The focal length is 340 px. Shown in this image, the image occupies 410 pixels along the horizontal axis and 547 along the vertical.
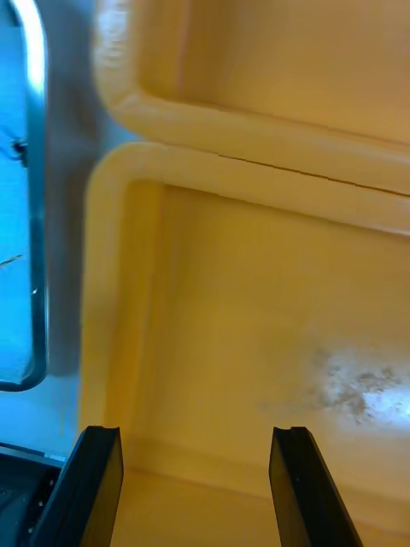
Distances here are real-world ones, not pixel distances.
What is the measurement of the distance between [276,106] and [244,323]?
0.13 m

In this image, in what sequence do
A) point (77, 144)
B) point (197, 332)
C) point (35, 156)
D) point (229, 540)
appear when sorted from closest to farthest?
1. point (35, 156)
2. point (77, 144)
3. point (197, 332)
4. point (229, 540)

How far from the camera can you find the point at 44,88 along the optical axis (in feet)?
0.52

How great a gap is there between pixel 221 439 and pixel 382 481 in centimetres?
13.6

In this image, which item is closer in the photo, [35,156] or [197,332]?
[35,156]

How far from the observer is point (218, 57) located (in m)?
0.17

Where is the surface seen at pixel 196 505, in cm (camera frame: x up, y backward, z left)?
(-19.9, -28.6, 0.1)

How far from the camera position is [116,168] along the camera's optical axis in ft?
0.44

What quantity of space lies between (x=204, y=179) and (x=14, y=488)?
350 millimetres

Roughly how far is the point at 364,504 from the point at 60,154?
364mm

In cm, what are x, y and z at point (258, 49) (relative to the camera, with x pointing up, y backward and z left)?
(11.2, -16.7, -3.0)

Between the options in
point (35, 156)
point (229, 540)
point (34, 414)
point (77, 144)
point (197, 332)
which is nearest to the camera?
point (35, 156)

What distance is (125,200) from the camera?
0.14 meters

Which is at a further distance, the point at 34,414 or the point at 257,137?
the point at 34,414

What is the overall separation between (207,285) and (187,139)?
0.366 ft

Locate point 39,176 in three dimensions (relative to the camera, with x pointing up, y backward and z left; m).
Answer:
(0.050, -0.175, 0.082)

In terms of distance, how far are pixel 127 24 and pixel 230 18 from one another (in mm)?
74

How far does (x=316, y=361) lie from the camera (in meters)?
0.24

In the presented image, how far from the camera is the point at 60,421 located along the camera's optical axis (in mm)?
296

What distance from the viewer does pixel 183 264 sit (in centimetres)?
21.9

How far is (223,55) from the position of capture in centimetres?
17.0

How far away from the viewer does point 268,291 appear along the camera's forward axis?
0.718 ft
